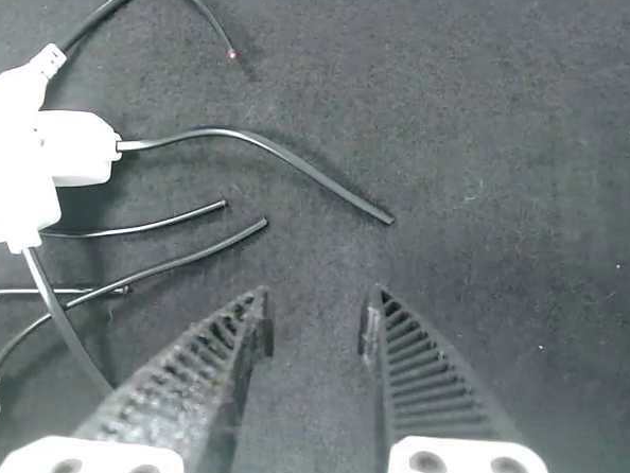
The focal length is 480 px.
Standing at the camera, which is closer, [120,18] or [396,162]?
[396,162]

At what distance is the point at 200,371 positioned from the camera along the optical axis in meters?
0.10

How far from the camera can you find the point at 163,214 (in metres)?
0.21

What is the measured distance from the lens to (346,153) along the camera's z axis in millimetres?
207

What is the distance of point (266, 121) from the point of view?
0.702ft

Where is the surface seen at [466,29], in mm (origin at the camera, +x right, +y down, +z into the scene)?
(65, -90, 211)

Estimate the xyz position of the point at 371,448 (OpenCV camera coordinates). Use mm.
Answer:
(21, 80, 184)

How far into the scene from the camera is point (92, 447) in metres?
0.08

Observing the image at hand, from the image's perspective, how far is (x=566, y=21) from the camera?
0.21 m

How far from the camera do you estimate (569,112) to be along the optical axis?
0.20m

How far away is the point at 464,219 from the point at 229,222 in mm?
98

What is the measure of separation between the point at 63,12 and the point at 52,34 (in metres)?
0.01

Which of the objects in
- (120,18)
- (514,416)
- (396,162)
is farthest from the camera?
(120,18)

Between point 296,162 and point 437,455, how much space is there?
14.5cm

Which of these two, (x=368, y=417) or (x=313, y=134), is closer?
(x=368, y=417)

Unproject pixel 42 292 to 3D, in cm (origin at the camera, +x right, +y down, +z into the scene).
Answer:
(-10.8, 2.2, 18.9)

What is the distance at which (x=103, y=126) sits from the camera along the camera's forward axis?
0.21 meters

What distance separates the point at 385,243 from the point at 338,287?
0.087ft

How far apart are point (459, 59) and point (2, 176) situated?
0.20 meters

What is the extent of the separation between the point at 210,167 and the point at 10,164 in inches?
3.22

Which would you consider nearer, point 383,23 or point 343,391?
point 343,391

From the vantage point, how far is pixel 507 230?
0.635 feet

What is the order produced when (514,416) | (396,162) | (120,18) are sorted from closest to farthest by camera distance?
(514,416), (396,162), (120,18)
